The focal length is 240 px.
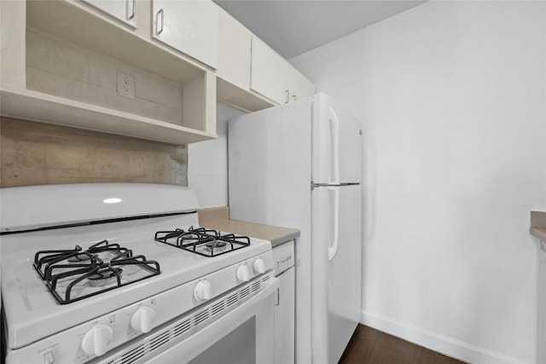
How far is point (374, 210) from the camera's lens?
1.96 meters

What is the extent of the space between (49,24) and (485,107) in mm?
2309

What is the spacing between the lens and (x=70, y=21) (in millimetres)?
905

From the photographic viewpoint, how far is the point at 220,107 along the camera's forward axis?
1845 mm

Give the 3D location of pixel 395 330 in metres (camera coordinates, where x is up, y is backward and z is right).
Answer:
(-1.15, -1.86, 0.95)

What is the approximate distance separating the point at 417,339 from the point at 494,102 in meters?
1.72

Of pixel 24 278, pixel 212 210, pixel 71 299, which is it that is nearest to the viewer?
pixel 71 299

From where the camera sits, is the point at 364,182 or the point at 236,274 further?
the point at 364,182

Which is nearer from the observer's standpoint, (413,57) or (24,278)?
(24,278)

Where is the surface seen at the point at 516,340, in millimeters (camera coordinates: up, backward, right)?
(-969, -1463, 1488)

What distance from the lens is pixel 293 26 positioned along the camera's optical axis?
198 centimetres

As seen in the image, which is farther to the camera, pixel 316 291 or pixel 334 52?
pixel 334 52

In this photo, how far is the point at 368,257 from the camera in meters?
2.01

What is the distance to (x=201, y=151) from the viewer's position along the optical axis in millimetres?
1684

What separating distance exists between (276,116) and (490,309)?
1837 millimetres

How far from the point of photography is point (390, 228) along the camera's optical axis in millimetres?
1899

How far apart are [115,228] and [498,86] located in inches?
90.9

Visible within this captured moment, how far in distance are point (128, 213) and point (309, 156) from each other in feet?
3.15

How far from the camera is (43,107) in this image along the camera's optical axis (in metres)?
0.83

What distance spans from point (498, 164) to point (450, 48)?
85 cm

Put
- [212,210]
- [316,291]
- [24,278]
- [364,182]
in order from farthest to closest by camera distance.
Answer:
[364,182]
[212,210]
[316,291]
[24,278]

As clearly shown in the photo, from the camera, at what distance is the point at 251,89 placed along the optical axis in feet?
4.97

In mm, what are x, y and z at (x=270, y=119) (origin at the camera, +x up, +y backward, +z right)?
(399, -1535, -14)
